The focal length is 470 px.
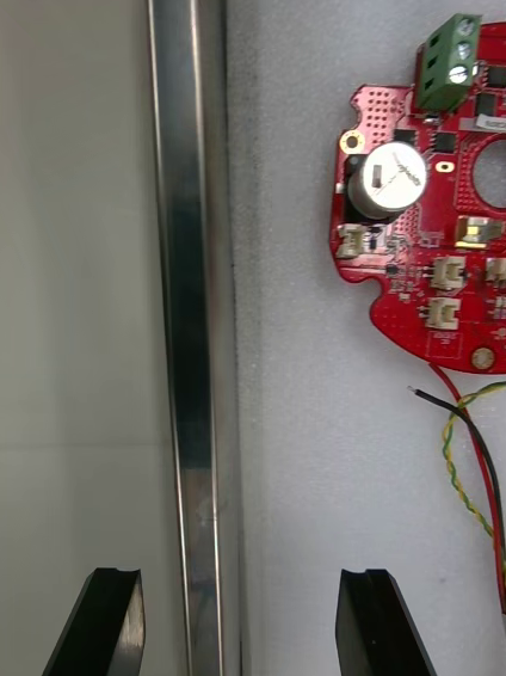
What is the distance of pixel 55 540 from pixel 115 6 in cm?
16.9

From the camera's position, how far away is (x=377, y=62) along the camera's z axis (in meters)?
0.125

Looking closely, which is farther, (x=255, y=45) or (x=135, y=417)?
(x=135, y=417)

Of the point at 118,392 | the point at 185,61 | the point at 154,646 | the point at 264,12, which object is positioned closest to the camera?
the point at 185,61

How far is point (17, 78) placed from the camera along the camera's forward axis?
0.127m

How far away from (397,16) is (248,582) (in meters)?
0.180

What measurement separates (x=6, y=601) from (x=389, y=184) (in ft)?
0.639

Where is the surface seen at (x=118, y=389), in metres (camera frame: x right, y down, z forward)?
(-0.043, 0.017, 0.151)

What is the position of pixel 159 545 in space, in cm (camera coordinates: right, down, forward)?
(-3.4, 7.5, 16.7)

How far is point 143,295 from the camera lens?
0.143 metres

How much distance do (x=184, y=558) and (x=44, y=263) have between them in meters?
0.097

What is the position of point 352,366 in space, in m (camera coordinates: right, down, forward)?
(0.031, 0.009, 0.147)

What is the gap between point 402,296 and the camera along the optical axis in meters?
0.128

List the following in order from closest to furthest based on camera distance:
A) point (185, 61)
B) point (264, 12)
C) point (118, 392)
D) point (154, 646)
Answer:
point (185, 61) < point (264, 12) < point (118, 392) < point (154, 646)

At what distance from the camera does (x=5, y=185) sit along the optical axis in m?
0.134

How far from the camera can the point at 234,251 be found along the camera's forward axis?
0.440 ft

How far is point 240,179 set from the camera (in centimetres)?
13.1

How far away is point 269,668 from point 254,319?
139 millimetres

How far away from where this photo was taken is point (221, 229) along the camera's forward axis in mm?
119

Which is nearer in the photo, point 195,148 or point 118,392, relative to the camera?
point 195,148

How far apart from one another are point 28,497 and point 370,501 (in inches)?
4.69

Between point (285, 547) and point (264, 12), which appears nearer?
point (264, 12)

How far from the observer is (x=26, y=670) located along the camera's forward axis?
0.594 feet
